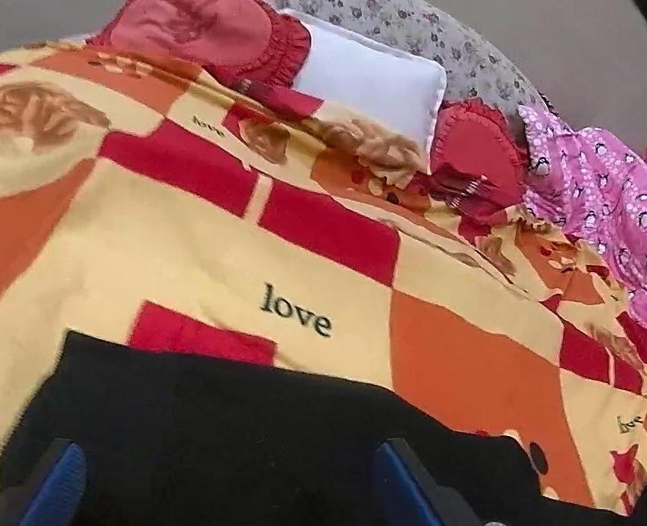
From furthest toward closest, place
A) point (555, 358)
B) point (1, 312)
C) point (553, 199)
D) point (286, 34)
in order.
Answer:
point (553, 199)
point (286, 34)
point (555, 358)
point (1, 312)

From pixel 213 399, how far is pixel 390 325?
0.642 feet

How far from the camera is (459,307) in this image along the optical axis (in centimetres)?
38.0

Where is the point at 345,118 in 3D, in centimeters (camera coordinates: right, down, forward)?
(5.0, -27.5, 79.2)

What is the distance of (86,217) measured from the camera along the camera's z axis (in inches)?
10.48

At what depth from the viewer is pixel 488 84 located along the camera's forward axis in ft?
3.27

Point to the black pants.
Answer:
[252,500]

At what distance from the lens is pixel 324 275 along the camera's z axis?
0.33 metres

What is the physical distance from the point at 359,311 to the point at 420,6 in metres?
0.95

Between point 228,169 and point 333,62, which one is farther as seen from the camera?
point 333,62

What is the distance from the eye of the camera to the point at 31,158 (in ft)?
1.10

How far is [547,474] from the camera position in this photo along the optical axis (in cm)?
31.0

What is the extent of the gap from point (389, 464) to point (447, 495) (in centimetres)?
1.9

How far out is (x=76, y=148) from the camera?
30.9 cm

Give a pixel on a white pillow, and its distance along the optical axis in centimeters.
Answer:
[370, 74], 85.0 centimeters

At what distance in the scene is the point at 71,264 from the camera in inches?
9.38

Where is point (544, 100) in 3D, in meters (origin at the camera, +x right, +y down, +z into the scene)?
(0.688, -0.505, 1.122)

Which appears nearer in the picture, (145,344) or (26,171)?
(145,344)

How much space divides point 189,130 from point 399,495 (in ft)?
1.88
